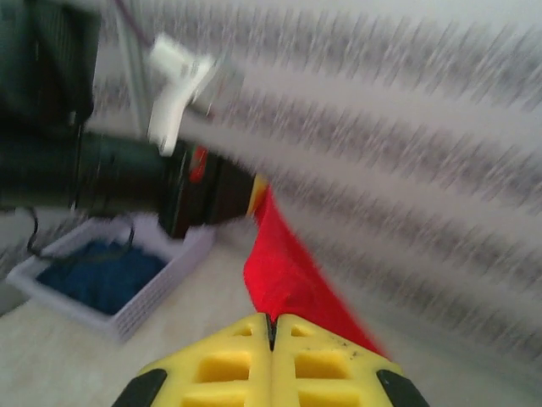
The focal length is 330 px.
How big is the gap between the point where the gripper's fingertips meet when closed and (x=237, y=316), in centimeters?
59.4

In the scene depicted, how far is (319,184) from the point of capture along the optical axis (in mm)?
635

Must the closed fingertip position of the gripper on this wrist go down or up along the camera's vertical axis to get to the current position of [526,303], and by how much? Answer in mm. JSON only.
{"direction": "down", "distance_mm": 116}

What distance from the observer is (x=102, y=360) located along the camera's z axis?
565mm

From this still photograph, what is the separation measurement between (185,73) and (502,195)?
1.527 feet

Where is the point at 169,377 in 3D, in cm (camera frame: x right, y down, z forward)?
(-1.9, 3.1, 6.1)

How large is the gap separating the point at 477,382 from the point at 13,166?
0.695 m

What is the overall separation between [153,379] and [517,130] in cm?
52.1

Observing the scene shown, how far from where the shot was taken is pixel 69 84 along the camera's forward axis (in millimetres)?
178

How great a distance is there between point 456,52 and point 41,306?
83.4 cm

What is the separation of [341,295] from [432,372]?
8.48 inches

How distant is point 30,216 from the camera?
26.00 inches

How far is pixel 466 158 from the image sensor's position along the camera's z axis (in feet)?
1.569

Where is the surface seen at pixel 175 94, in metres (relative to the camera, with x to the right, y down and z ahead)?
(-0.066, -0.078, 0.231)

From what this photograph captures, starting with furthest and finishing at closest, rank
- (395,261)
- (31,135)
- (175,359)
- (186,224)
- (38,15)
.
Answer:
(395,261), (186,224), (31,135), (38,15), (175,359)

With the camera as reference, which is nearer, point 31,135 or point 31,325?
point 31,135

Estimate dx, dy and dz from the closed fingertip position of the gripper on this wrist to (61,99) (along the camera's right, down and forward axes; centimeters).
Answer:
(-11.6, -9.4, 8.8)

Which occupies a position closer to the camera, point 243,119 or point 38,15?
point 38,15

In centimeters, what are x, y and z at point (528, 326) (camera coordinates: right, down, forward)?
(41.8, 19.4, 53.4)

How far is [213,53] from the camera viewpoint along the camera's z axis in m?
0.633

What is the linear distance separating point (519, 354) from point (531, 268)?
178 millimetres

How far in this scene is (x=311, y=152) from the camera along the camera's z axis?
616 millimetres

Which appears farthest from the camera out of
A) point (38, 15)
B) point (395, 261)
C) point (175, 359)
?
point (395, 261)

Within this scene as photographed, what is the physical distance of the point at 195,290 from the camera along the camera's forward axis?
0.705m

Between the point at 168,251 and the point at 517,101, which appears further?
the point at 168,251

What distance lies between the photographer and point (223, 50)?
619 mm

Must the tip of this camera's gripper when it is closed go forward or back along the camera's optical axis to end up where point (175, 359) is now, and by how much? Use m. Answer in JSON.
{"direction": "back", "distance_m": 0.026}
